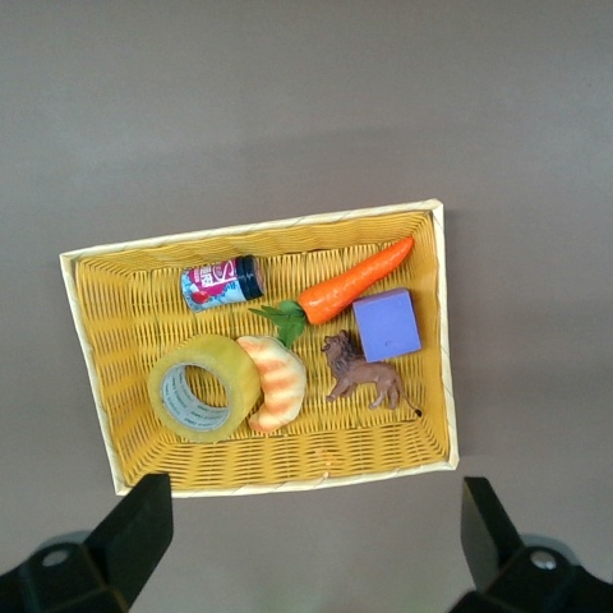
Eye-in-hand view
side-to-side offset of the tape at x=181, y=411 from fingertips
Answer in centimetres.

About 18.0 centimetres to the left, I think.

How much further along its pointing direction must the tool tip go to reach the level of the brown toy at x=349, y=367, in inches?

15.1 inches.

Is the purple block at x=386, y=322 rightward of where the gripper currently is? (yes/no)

yes

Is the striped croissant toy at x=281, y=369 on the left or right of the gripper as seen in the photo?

I'm going with left.

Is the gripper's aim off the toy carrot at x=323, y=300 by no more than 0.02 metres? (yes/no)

no

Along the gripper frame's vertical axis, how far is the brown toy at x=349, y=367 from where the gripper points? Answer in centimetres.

The TCP, moving up or down in the gripper frame to center on the brown toy at x=349, y=367, needs to go 5.0 centimetres down.

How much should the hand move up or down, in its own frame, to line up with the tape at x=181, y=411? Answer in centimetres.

The up/down move of the end effector in its own frame that lines it up with the tape at x=181, y=411 is 10.2 centimetres down.

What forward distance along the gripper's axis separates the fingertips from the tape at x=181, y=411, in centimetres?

Approximately 38.4 centimetres.

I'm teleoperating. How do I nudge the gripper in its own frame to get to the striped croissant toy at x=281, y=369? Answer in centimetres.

You'd move 6.6 centimetres to the left, 5.2 centimetres down and 37.9 centimetres forward.

